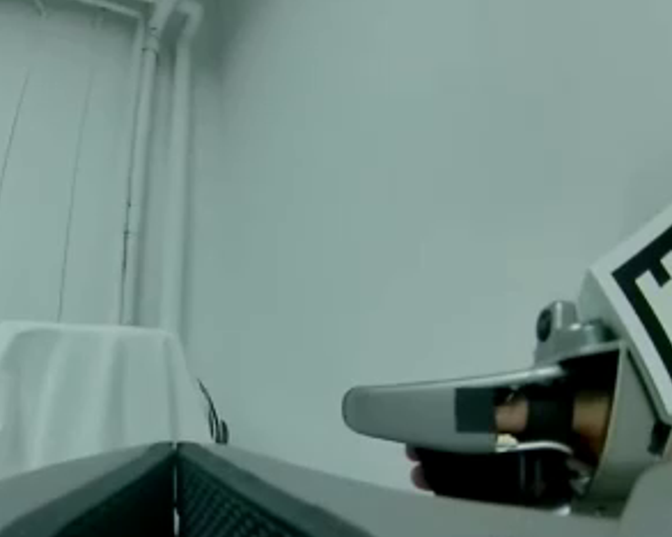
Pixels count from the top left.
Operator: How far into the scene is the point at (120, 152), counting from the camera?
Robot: 1185 millimeters
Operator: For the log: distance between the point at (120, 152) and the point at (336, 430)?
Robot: 1295 millimeters
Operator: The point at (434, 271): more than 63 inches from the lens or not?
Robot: no
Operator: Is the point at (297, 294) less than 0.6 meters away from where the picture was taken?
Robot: no
